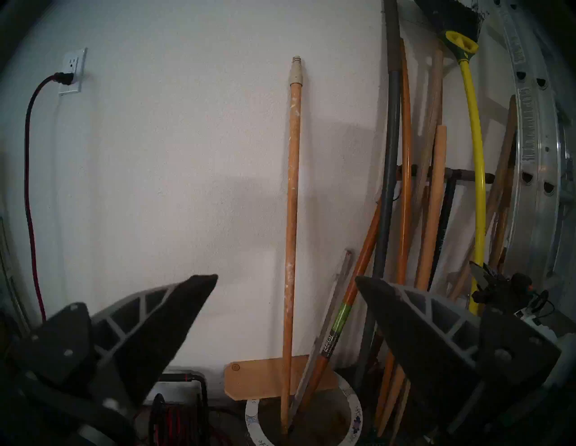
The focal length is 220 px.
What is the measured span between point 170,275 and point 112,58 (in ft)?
1.822

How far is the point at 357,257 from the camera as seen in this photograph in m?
0.684

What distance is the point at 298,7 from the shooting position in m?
0.432

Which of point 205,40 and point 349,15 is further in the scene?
point 349,15

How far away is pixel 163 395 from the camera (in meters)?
0.674

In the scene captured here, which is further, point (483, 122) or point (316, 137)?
point (483, 122)

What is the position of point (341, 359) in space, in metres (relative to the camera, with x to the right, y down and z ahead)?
(0.224, 0.558, 0.835)

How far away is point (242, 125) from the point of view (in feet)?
1.634

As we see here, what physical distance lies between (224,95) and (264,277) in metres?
0.487

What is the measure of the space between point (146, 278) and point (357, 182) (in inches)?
25.38

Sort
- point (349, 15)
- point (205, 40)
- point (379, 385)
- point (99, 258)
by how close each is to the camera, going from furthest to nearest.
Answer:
1. point (379, 385)
2. point (99, 258)
3. point (349, 15)
4. point (205, 40)

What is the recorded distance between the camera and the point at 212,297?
625 mm

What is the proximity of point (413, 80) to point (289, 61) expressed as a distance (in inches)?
14.03

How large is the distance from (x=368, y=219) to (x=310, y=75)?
423 millimetres

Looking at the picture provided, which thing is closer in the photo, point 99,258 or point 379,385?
point 99,258

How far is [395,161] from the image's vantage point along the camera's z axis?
528 millimetres

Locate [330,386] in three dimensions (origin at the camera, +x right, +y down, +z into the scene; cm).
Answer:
(15.0, 55.4, 67.2)

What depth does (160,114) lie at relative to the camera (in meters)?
0.451

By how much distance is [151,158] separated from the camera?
47.6 centimetres

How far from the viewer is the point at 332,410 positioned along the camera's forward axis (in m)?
0.683

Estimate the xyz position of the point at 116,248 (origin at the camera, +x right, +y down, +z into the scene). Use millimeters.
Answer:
(-443, 70, 521)

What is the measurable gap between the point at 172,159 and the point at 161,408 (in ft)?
2.598

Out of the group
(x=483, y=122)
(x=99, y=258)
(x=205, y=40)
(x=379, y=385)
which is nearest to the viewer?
(x=205, y=40)
